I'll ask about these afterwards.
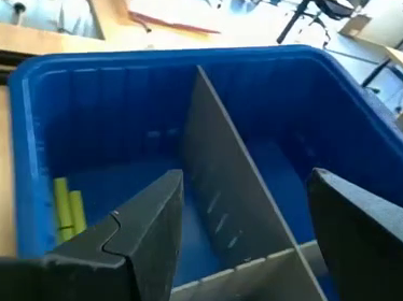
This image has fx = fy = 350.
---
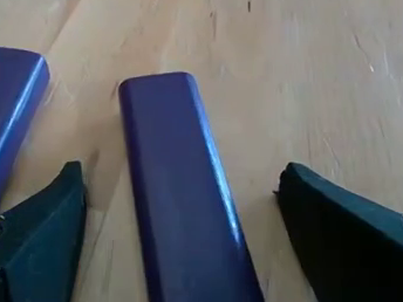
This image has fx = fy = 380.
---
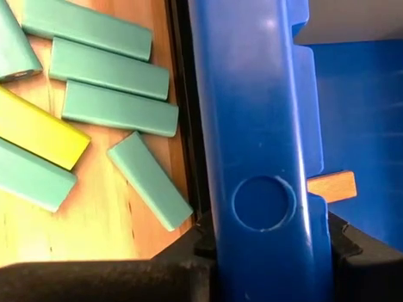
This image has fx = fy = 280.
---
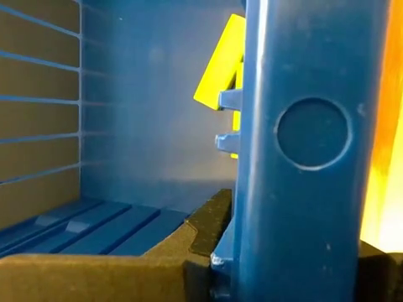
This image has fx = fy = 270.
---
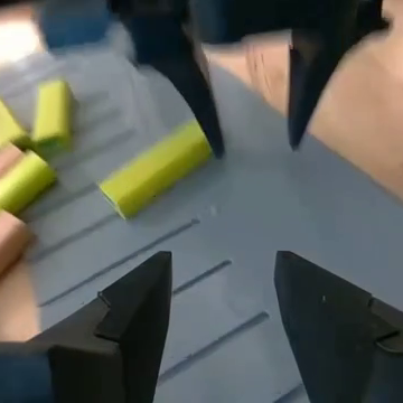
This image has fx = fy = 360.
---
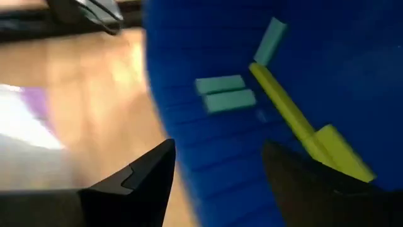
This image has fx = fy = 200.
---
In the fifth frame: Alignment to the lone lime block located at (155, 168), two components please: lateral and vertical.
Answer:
Left: 34 mm and up: 0 mm
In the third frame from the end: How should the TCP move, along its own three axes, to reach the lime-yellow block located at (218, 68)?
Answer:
Left: 18 mm, up: 44 mm and forward: 163 mm
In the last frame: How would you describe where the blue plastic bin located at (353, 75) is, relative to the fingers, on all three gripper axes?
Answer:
Right: 164 mm, up: 16 mm and forward: 139 mm
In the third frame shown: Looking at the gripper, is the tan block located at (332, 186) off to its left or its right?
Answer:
Right
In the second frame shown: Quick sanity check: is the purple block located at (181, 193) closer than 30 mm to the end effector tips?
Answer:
Yep
